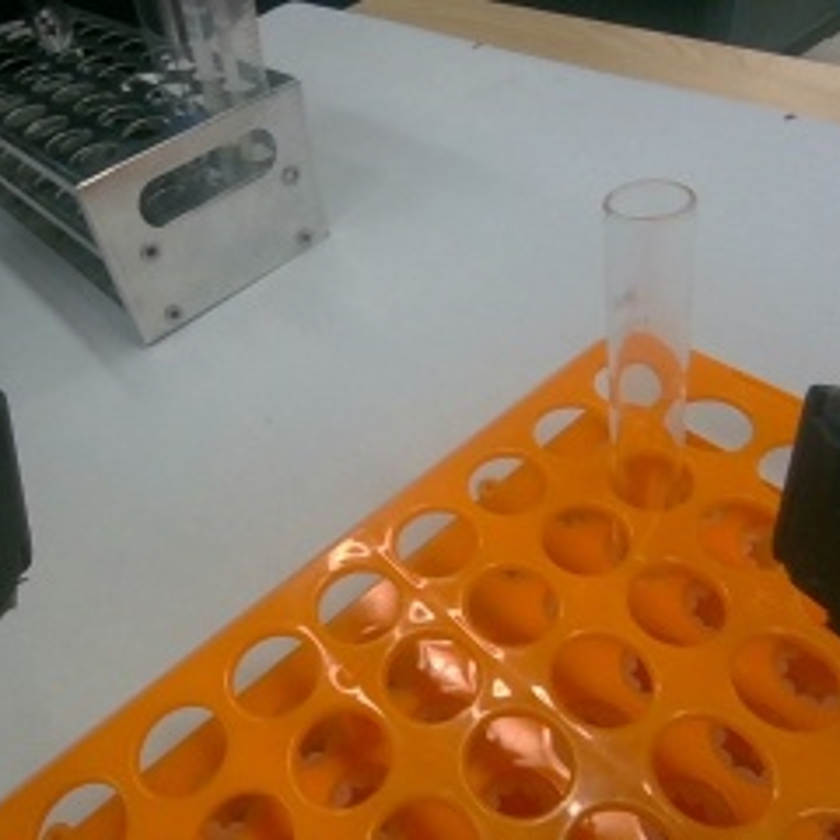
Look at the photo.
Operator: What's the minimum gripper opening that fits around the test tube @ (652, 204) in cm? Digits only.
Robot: 1.4
